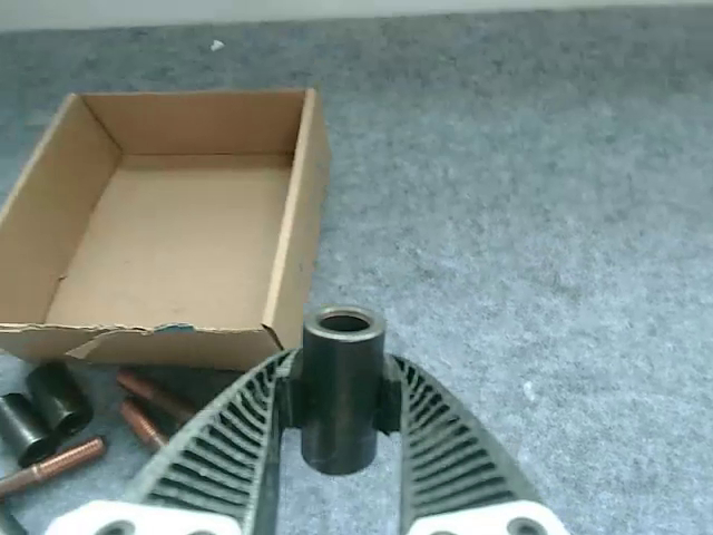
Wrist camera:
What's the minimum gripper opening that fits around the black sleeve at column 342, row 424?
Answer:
About 0.017 metres, judging by the image.
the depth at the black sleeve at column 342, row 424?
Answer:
Its depth is about 0.112 metres.
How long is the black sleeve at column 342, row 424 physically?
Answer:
around 0.039 metres
